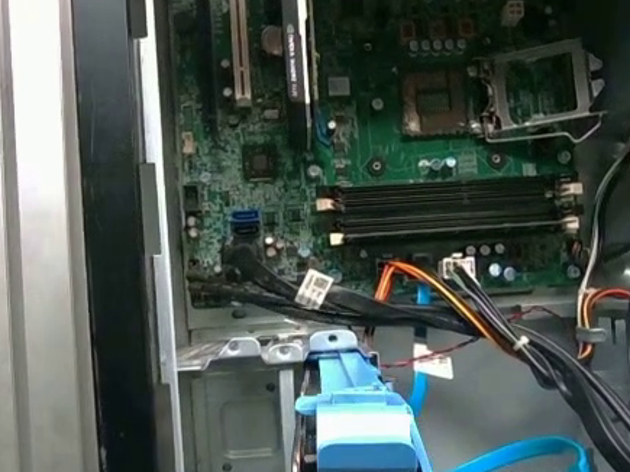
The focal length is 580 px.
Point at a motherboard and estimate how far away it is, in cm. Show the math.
Position in the image: (385, 89)
Opposite edges: (177, 111), (591, 111)
Apparent size = 591 - 177 = 414 px
Actual size ≈ 24.7 cm
Distance = focal length × actual size / apparent size = 580 × 24.7 / 414 = 34.6 cm
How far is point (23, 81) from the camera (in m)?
0.368
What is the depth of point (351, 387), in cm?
15.4
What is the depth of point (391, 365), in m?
0.306
